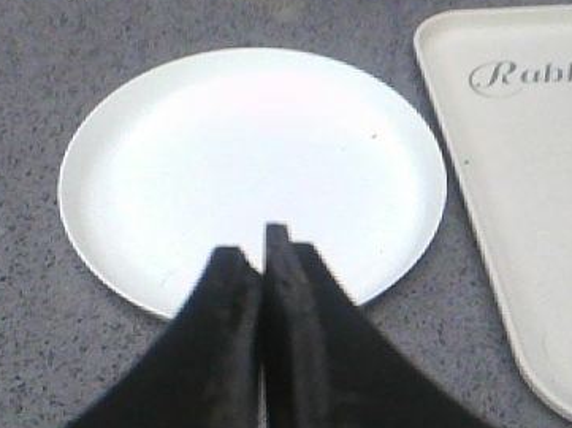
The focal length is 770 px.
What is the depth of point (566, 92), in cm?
43.3
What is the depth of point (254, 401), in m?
0.096
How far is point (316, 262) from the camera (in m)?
0.112
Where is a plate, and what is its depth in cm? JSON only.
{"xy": [221, 145], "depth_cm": 41.5}
